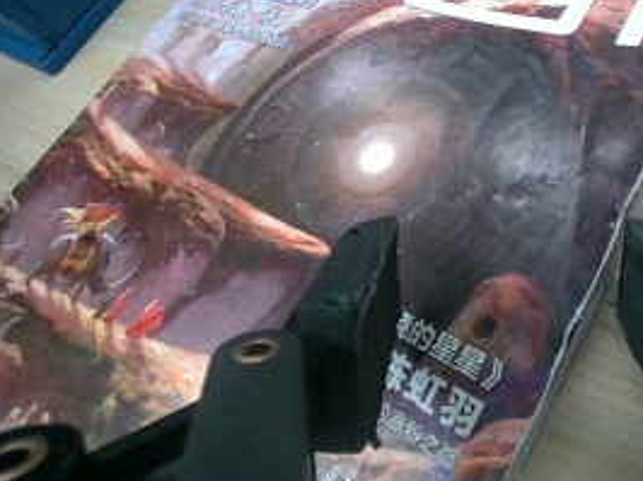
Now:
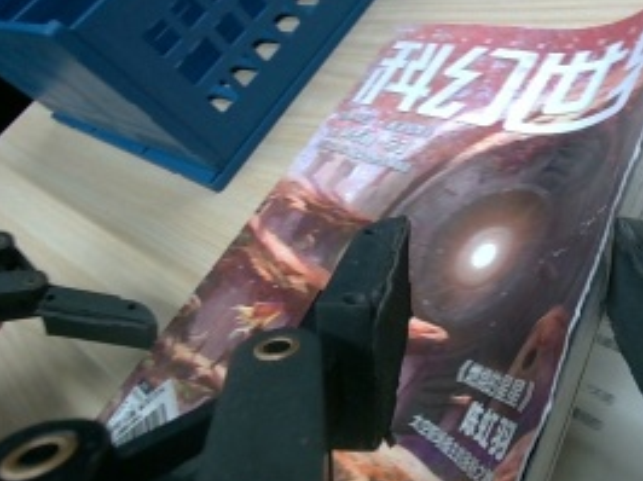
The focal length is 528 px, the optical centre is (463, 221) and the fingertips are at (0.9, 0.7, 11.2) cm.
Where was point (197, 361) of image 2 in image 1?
[8, 275]
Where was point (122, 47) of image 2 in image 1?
out of view
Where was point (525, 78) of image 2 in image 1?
out of view
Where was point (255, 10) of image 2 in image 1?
out of view
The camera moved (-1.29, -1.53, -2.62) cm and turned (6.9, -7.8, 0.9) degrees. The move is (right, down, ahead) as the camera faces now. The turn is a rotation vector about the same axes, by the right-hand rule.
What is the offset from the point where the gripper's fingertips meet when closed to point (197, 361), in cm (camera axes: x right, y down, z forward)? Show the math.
Match in image 1: (8, 275)
Lens distortion: small
Corrected for the turn = (8, 275) rotated by (-6.9, 7.8, -0.9) degrees = (115, 338)
Parallax in x = 115 - 197 = -82 px
Pixels from centre = 115 - 463 = -348 px
Depth = (focal length * move right - pixels from centre * move ahead) / parallax = (528 * (-1.29) - (-348) * (-2.62)) / (-82) = (-681.12 - 911.76) / (-82) = -1592.88 / (-82) = 19.4 cm
Right of the camera = (x - centre x) * depth / focal length = (197 - 463) * 19.4 / 528 = -9.8 cm
Down from the camera = (y - centre y) * depth / focal length = (361 - 221) * 19.4 / 528 = 5.1 cm
From the fingertips = (right, down, depth) - fingertips = (-9.8, 5.1, 19.4) - (0.9, 0.7, 11.2) = (-10.7, 4.4, 8.2) cm
Is that point where the fingertips would close? no
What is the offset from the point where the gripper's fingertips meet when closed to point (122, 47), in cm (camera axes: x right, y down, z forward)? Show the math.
Match in image 1: out of view, so can't triangulate
Depth ~ 21.4 cm
Right of the camera ~ -14.0 cm
Down from the camera ~ -7.2 cm
From the fingertips = (right, down, depth) - fingertips = (-14.0, -7.2, 21.4) - (0.9, 0.7, 11.2) = (-14.9, -7.9, 10.2) cm
Is that point where the fingertips would close? no
